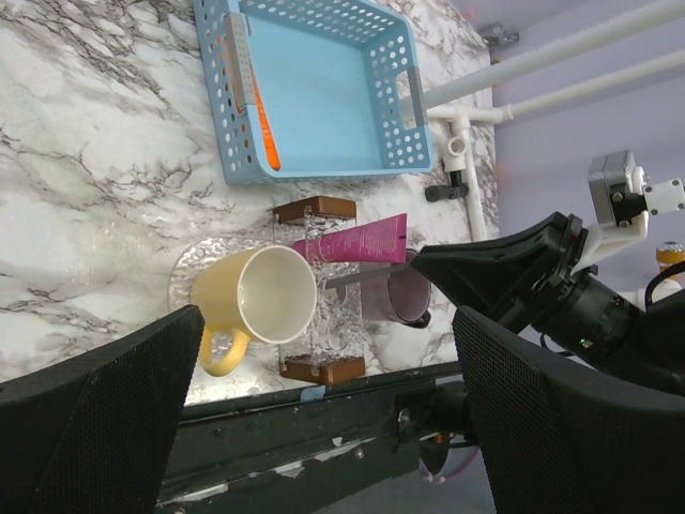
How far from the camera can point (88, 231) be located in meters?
0.34

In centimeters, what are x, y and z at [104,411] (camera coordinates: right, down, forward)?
(-5.3, 3.3, 9.1)

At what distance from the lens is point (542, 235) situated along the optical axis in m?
0.30

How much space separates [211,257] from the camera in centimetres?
41.8

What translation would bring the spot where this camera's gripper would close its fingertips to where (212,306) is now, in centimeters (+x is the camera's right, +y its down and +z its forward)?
(-10.3, 1.8, 19.4)

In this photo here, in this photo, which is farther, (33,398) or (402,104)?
(402,104)

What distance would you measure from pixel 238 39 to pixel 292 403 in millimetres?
381

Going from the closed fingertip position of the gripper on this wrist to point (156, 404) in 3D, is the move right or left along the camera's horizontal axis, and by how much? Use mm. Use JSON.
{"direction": "left", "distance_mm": 46}

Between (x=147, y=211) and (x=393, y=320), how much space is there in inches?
11.41

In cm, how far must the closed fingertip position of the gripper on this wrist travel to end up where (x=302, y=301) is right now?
23.1

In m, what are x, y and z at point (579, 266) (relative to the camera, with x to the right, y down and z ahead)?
(0.163, 0.003, 0.291)

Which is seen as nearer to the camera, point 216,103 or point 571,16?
point 216,103

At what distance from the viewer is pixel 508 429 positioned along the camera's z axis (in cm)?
10.2

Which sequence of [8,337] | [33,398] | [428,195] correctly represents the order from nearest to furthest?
[33,398] → [8,337] → [428,195]

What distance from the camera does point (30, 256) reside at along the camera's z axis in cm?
31.1

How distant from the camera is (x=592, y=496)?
0.229 ft

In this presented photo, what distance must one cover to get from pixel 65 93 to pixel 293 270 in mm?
234

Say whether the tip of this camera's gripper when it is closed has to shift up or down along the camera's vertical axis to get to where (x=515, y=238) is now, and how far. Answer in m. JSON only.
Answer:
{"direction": "up", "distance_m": 0.038}

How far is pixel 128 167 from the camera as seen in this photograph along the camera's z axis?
367 millimetres

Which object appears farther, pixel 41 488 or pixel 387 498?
pixel 387 498

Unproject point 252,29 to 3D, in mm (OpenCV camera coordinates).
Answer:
(-107, -265, 474)

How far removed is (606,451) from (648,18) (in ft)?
1.76

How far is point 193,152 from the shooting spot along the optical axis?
16.27 inches

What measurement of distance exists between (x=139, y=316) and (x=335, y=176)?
9.12 inches

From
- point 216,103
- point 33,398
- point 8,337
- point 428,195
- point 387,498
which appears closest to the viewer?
point 33,398

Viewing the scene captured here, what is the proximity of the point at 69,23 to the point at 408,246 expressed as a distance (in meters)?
0.49

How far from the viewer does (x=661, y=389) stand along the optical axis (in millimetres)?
287
